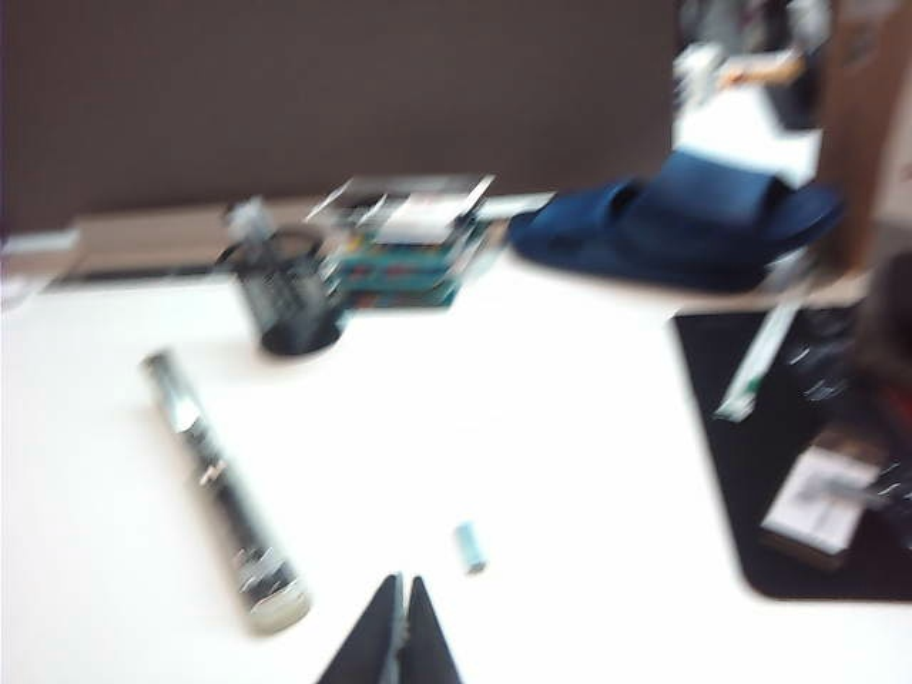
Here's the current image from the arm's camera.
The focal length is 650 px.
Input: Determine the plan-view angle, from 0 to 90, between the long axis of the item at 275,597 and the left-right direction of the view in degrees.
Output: 58 deg
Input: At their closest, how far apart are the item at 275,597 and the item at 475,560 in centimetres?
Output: 8.9 cm
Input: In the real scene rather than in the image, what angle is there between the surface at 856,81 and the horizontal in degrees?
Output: 88 deg
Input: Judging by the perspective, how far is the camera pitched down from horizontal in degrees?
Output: 33 deg
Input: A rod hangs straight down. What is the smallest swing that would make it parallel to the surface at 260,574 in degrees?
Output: 84 deg
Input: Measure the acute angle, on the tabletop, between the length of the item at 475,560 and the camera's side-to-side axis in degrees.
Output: 75 deg
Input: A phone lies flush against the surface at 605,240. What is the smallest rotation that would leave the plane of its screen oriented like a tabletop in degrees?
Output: 78 deg
